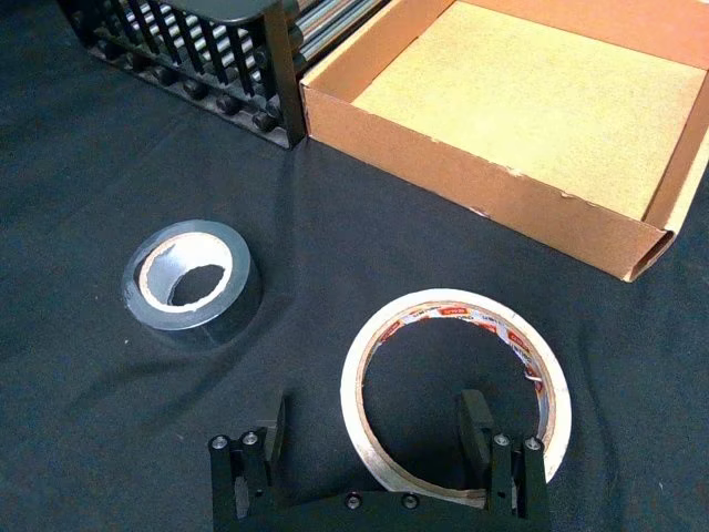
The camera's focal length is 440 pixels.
Not the length, the width: how wide is the roll at x=183, y=248 in cm?
The roll at x=183, y=248 measures 6.4 centimeters across.
What's the depth to the white tape at x=469, y=307 in cm?
The range from the camera to the white tape at x=469, y=307 is 19.6 centimeters.
What depth would a depth sensor at the camera report for the roll at x=183, y=248 in cm?
The roll at x=183, y=248 sits 21.3 centimeters from the camera.
